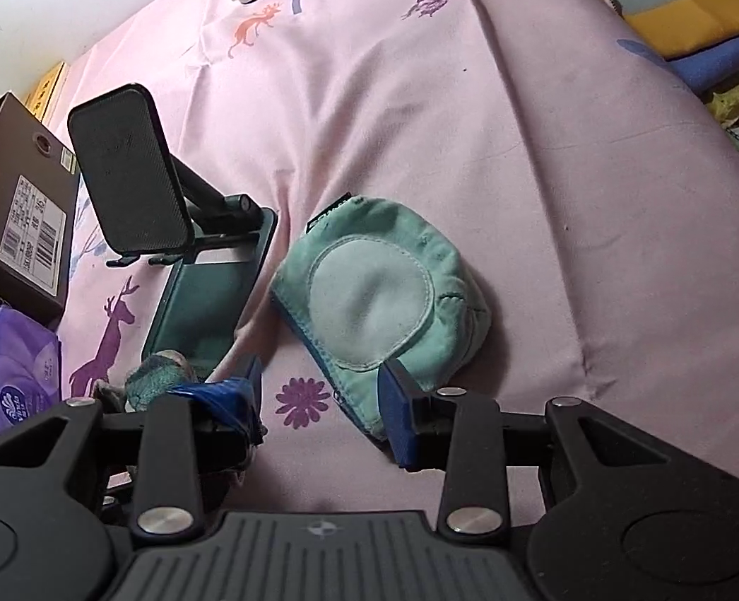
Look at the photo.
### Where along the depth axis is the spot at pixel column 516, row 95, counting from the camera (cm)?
26.8 centimetres

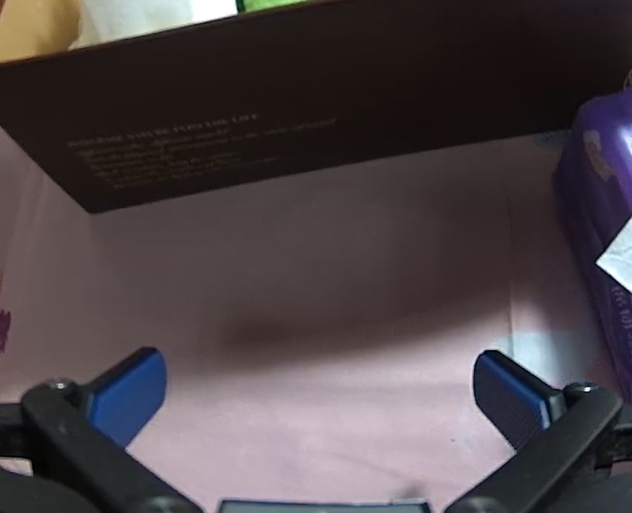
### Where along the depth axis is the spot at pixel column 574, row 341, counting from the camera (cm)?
19.5 centimetres

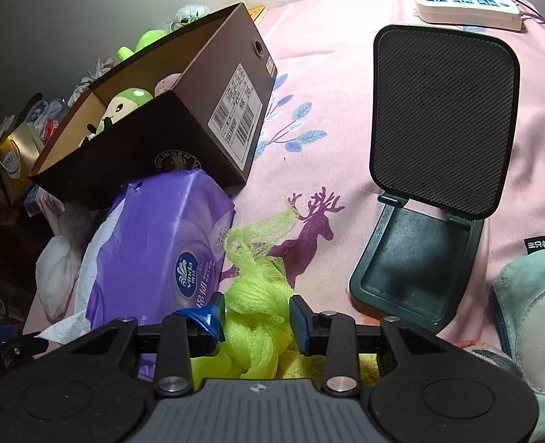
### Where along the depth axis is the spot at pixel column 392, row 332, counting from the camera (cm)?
7.8 centimetres

